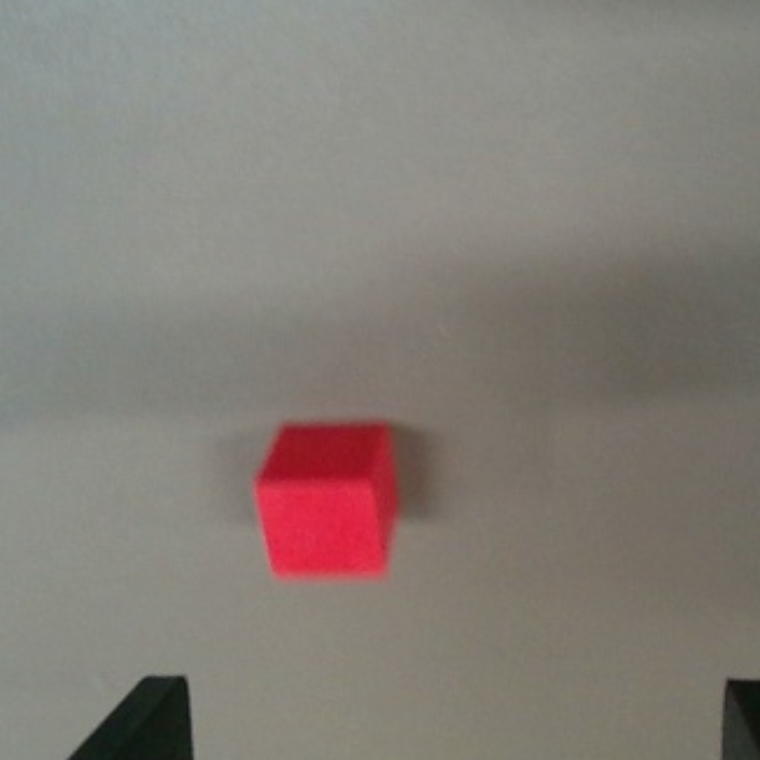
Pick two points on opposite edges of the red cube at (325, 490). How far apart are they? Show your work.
Actual size ≈ 4.6 cm
Edge pixels: (324, 426), (328, 575)
Size in the image = sqrt((328 - 324)^2 + (575 - 426)^2) = 149 px
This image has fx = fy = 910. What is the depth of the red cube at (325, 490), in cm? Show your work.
Distance = focal length * actual size / size in the image = 910 * 4.6 / 149 = 28.1 cm
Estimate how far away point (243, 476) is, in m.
0.300
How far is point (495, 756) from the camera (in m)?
0.357
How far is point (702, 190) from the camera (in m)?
0.249
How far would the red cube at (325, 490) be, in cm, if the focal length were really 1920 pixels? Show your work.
Distance = focal length * actual size / size in the image = 1920 * 4.6 / 149 = 59.3 cm
